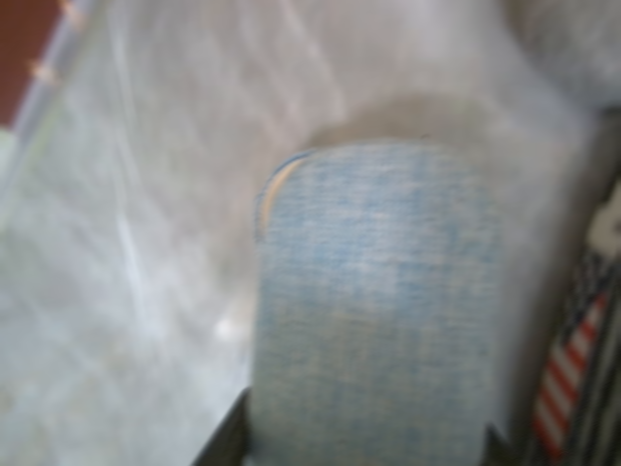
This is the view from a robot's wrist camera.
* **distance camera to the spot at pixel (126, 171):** 12.3 cm
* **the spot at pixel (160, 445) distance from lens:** 12.5 cm
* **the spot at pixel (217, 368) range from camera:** 11.8 cm
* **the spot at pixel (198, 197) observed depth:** 11.6 cm
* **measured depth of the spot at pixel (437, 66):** 9.4 cm
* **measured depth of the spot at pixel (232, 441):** 6.3 cm
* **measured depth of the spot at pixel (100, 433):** 13.2 cm
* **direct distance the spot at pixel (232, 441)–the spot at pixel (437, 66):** 11.2 cm
